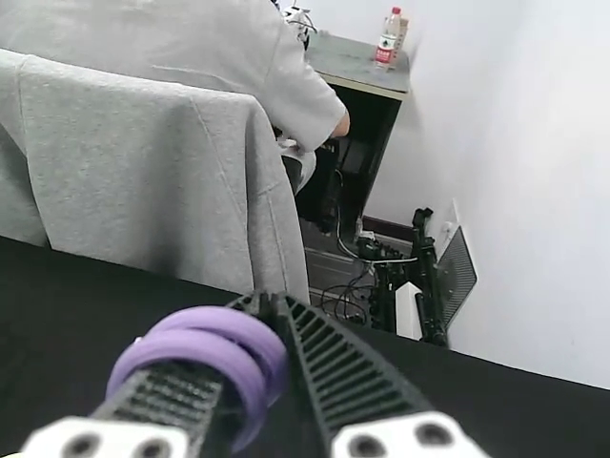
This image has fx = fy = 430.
Q: Depth order question: does point x=405, y=256 come after point x=465, y=326 going away from the camera?
A: yep
Q: How far does the camera sit from point x=387, y=173? [m]
A: 1.81 m
Q: How much larger is the depth of point x=452, y=187 than that of point x=88, y=56? [m]
A: 1.06 m
Q: Camera-to-point x=481, y=59 range? [m]
A: 1.46 m
